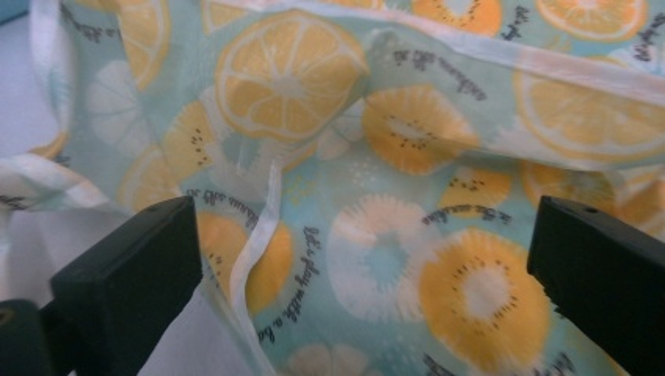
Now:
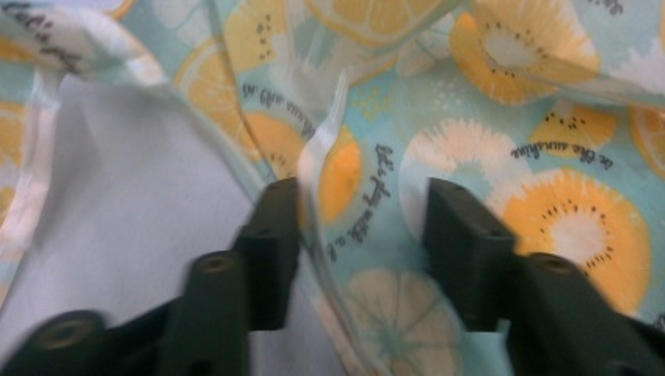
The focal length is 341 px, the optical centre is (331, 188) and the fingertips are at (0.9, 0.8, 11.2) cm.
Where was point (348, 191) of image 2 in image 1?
[282, 274]
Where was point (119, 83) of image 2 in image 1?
[64, 209]
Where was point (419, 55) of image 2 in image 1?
[336, 140]
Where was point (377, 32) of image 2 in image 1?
[294, 132]
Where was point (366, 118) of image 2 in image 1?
[293, 203]
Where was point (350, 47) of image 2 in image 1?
[274, 145]
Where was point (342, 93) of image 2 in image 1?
[276, 180]
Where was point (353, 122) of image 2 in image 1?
[284, 209]
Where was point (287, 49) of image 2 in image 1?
[220, 154]
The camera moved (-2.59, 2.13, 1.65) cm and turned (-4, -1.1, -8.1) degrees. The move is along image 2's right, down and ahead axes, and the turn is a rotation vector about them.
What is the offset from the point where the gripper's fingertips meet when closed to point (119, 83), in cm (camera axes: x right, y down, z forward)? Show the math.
In image 1: (64, 209)
Lens distortion: small
Without the rotation = (64, 209) rotated by (4, 1.1, 8.1) degrees = (75, 148)
Shift in y = 148 − 83 = 65 px
Pixels from centre = 148 − 188 = -40 px
Depth = (focal length × move down − pixels from centre × move ahead) / shift = (341 × 2.13 − (-40) × 1.65) / 65 = (726.33 − (-66)) / 65 = 792.33 / 65 = 12.2 cm
Right of the camera = (x − centre x) × depth / focal length = (119 − 331) × 12.2 / 341 = -7.6 cm
Down from the camera = (y − centre y) × depth / focal length = (83 − 188) × 12.2 / 341 = -3.8 cm
Offset = (right, down, depth) − fingertips = (-7.6, -3.8, 12.2) − (0.9, 0.8, 11.2) = (-8.5, -4.6, 1.0) cm
If I closed now, would that point be between the fingertips? no
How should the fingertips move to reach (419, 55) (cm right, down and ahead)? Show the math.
In image 1: (336, 140)
Lens distortion: small
Without the rotation = (336, 140) rotated by (4, 1.1, 8.1) degrees = (351, 117)
Shift in x = 351 − 419 = -68 px
Pixels from centre = 351 − 331 = 20 px
Depth = (focal length × move right − pixels from centre × move ahead) / shift = (341 × (-2.59) − 20 × 1.65) / (-68) = (-883.19 − 33) / (-68) = -916.19 / (-68) = 13.5 cm
Right of the camera = (x − centre x) × depth / focal length = (419 − 331) × 13.5 / 341 = 3.5 cm
Down from the camera = (y − centre y) × depth / focal length = (55 − 188) × 13.5 / 341 = -5.3 cm
Offset = (right, down, depth) − fingertips = (3.5, -5.3, 13.5) − (0.9, 0.8, 11.2) = (2.6, -6.1, 2.3) cm
If I closed now, would that point be between the fingertips? no
